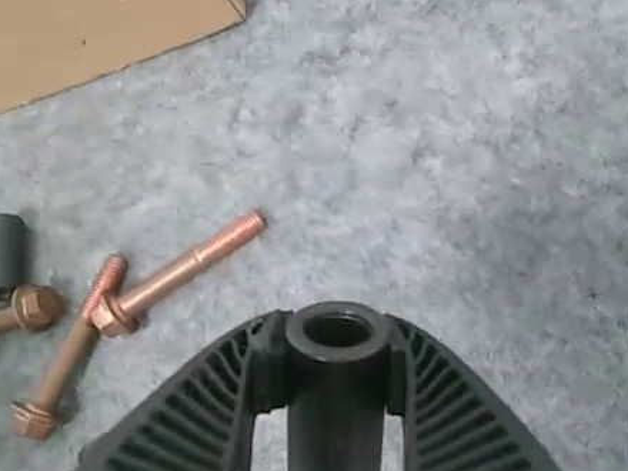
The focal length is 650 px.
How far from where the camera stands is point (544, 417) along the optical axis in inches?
8.05

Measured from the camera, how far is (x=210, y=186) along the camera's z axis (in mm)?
274

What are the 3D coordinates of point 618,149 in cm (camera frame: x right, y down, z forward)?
(10.7, -3.0, 22.2)

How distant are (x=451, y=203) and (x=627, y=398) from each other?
3.42 inches

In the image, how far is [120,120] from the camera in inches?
11.90

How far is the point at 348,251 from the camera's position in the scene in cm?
24.5

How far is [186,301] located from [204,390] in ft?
0.53

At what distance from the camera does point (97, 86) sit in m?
0.31

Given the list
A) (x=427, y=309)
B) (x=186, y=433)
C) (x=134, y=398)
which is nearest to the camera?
(x=186, y=433)

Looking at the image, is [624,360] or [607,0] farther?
[607,0]

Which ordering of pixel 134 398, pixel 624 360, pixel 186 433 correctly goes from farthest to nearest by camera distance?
pixel 134 398 > pixel 624 360 > pixel 186 433

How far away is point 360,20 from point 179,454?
0.23m

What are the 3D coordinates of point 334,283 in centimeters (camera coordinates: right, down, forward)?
(0.8, 1.8, 24.3)

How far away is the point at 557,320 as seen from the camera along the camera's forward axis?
0.695ft

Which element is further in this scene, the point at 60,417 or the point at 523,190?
the point at 60,417

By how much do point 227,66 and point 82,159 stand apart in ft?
0.26

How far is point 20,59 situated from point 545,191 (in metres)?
0.23

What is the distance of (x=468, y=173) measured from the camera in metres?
0.24

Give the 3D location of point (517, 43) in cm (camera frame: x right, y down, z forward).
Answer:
(7.9, -7.5, 24.8)

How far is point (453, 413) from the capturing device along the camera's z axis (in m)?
0.10

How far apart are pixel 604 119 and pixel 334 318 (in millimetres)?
152

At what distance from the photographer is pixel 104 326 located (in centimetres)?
25.3
